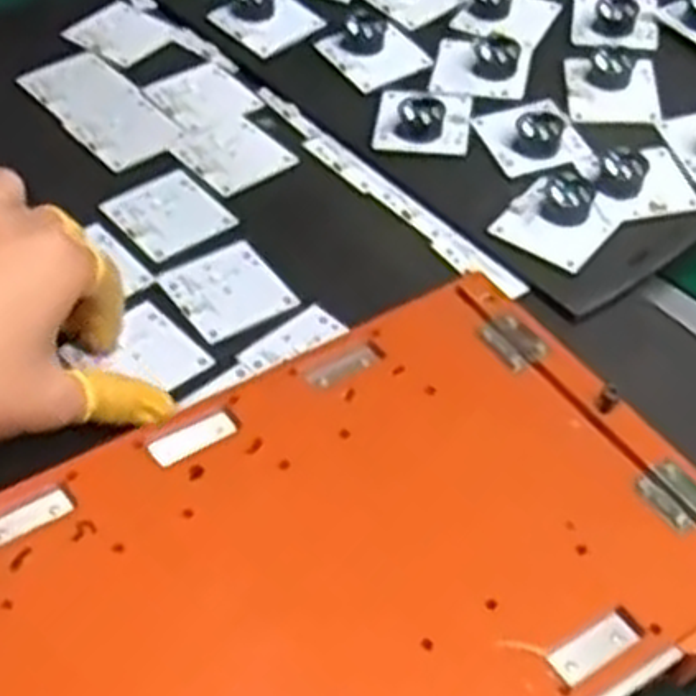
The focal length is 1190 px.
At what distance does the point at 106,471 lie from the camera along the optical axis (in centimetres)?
39.2

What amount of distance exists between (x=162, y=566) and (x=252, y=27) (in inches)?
13.84

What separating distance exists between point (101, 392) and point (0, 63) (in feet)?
0.834

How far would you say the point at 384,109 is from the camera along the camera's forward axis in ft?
1.894

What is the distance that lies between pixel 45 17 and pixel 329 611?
0.417 m

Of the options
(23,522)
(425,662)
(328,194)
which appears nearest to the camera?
(425,662)

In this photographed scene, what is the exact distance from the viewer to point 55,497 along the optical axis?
15.25 inches

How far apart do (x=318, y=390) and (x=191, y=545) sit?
74 mm

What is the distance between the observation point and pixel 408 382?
0.419 m

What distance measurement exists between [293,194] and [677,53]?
0.215 metres

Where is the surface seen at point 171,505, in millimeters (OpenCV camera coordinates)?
(-56, 50, 383)

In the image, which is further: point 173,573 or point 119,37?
point 119,37

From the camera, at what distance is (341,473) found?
394mm

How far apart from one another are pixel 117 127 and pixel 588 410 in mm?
290

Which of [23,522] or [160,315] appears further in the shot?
[160,315]

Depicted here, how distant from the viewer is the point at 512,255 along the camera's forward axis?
20.47 inches

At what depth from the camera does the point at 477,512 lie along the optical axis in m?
0.381

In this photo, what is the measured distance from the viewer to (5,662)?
0.348 m

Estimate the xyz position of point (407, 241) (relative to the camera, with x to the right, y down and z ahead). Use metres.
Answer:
(0.027, -0.048, 0.532)

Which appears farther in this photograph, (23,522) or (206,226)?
(206,226)

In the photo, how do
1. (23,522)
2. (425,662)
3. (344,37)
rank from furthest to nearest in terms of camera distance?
(344,37)
(23,522)
(425,662)

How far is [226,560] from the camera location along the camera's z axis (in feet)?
1.211

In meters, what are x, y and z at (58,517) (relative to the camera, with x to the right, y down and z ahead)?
(-0.092, 0.054, 0.382)
